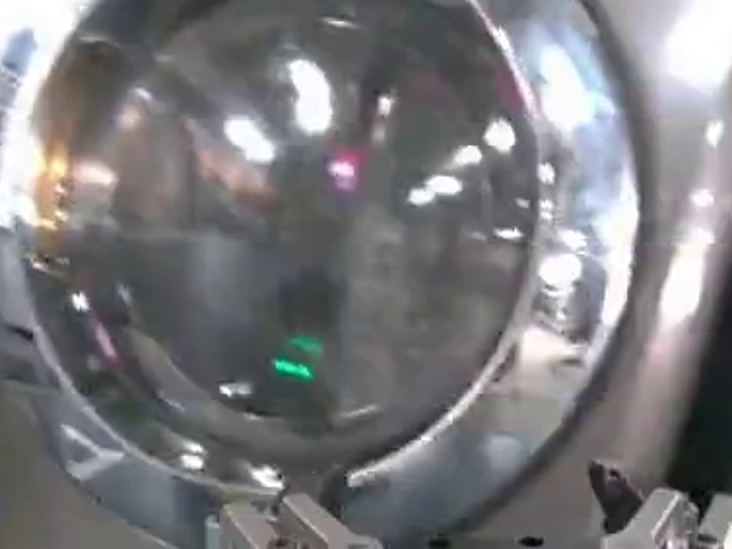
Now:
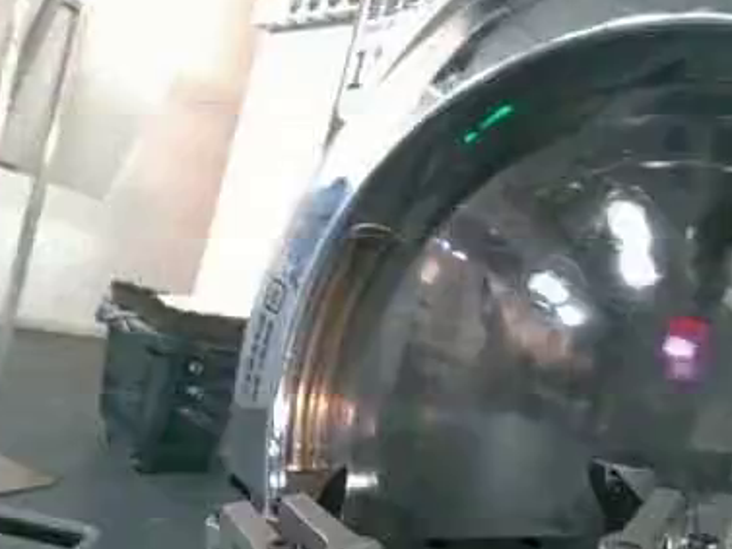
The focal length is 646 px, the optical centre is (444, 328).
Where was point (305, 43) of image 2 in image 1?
out of view
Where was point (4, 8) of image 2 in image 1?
out of view
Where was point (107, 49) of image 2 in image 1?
out of view
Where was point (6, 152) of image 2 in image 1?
out of view
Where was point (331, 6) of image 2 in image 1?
out of view
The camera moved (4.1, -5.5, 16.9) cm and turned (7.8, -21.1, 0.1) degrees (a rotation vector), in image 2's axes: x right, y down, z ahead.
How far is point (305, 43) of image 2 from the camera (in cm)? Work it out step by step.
Same point in image 1: out of view, so can't triangulate
Depth ≈ 187.7 cm
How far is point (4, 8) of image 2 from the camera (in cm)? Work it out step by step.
Same point in image 1: out of view, so can't triangulate
Depth ≈ 118.5 cm
